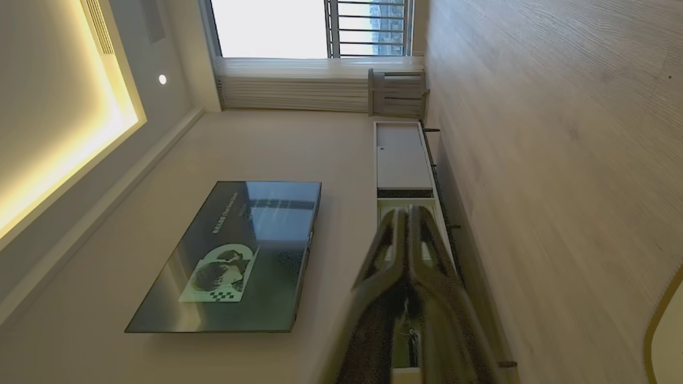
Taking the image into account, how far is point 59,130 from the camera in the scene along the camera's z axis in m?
3.127

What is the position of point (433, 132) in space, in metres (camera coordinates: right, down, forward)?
(0.738, -0.472, 3.033)

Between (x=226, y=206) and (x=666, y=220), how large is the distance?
8.472 feet

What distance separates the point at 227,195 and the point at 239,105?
1.935 metres

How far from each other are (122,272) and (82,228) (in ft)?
2.150

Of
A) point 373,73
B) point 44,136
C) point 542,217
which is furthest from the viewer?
point 373,73

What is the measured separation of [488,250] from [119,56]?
3370mm

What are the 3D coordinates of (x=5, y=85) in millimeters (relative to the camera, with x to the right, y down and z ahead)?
(-2143, -689, 2740)

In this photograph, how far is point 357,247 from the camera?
238.0 cm

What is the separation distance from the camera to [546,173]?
108.3cm

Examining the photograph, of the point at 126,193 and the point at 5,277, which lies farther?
the point at 126,193

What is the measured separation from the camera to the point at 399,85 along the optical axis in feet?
12.022

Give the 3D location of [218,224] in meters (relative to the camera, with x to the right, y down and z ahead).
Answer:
(-0.760, 0.203, 2.641)

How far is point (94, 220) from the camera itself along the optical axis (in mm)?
3032

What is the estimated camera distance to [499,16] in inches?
57.01

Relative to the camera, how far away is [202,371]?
194.2 cm

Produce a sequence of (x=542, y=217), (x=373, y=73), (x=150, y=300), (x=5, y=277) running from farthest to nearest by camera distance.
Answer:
(x=373, y=73), (x=5, y=277), (x=150, y=300), (x=542, y=217)

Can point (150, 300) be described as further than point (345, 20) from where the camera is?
No

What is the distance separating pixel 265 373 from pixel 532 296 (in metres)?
1.226

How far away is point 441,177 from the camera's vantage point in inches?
114.97

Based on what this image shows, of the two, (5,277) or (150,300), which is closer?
(150,300)

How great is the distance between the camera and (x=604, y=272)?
802mm

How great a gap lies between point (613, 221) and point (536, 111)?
49.0 centimetres
